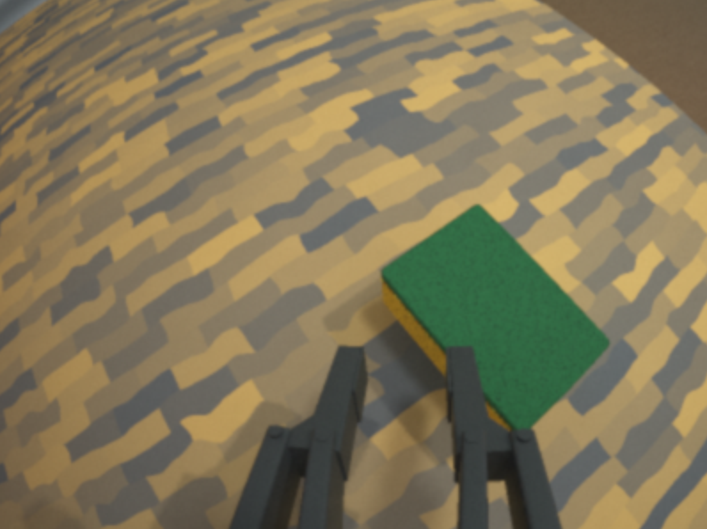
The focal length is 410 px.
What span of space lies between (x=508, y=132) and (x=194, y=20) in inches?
13.74

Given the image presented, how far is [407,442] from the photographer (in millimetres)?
188

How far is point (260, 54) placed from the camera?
12.72 inches

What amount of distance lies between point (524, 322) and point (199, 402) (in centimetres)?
17.2

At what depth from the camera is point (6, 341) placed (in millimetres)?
229

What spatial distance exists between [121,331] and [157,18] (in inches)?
14.38

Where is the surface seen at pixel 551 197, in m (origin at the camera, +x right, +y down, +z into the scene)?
(0.127, -0.043, 0.238)

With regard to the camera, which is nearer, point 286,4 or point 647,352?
point 647,352

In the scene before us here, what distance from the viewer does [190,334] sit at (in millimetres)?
222

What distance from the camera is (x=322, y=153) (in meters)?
0.27

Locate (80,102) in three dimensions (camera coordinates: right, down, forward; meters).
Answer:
(-0.284, -0.153, 0.329)

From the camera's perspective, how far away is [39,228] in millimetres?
267

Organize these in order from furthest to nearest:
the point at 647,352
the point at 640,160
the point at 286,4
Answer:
the point at 286,4
the point at 640,160
the point at 647,352

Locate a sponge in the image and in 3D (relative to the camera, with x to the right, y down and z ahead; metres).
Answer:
(492, 315), at (0.061, 0.023, 0.171)

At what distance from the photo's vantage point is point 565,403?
0.18 meters

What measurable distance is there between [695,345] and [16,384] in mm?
455

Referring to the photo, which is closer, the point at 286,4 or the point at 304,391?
the point at 304,391

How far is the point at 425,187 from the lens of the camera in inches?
9.79
